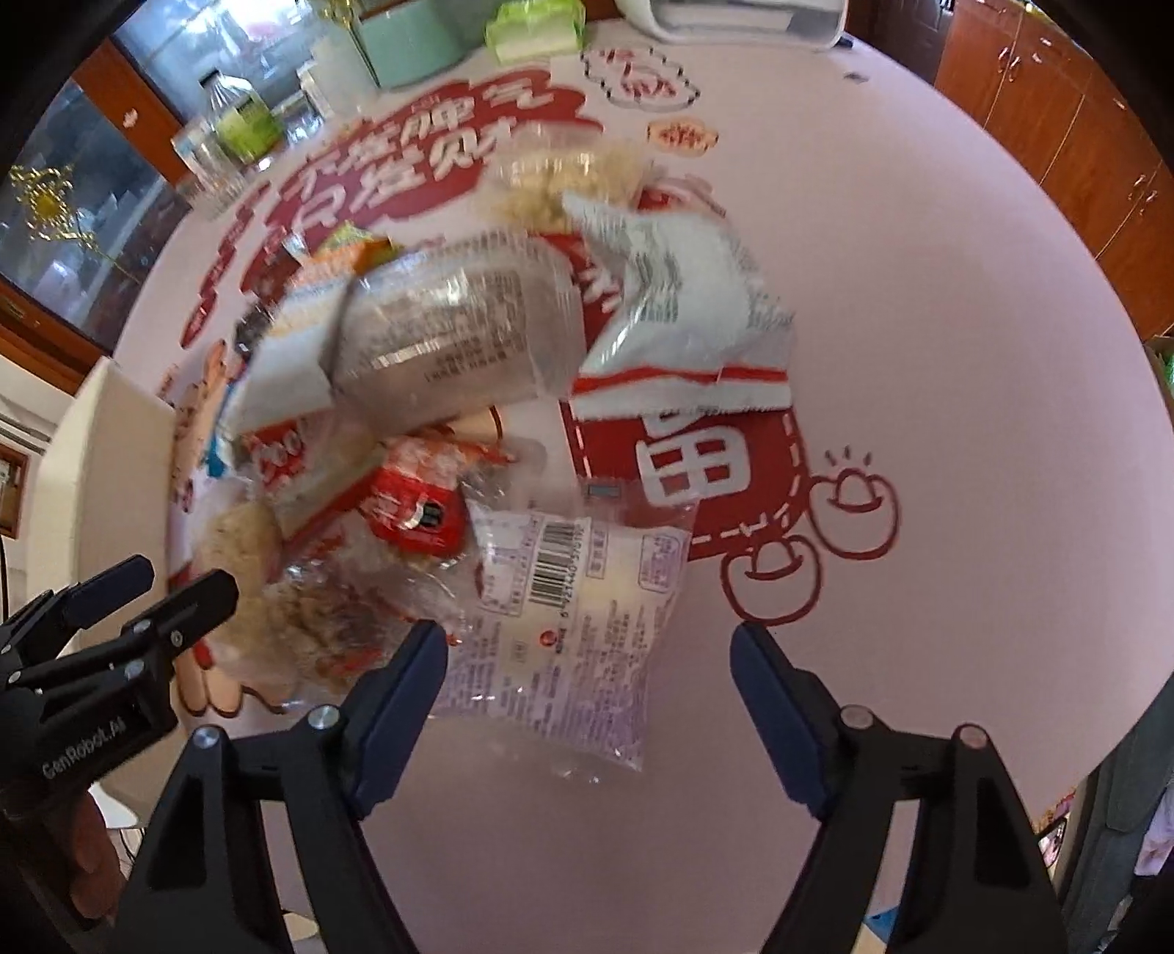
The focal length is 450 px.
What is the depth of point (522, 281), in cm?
15.2
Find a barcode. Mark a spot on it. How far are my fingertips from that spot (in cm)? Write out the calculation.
Where the fingertips would meet: pixel (592, 628), depth: about 12.9 cm
Barcode: pixel (556, 548), depth: about 12.9 cm
Ahead = object depth - fingertip depth = 12.9 - 12.9 = 0.0 cm
Right of the fingertips: about -1.0 cm
Down from the fingertips: about -2.4 cm
Total distance = sqrt(ahead^2 + right^2 + down^2) = sqrt(0.0^2 + (-1.0)^2 + (-2.4)^2) = 2.6 cm
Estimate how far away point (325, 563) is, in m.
0.15
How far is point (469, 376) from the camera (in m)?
0.15
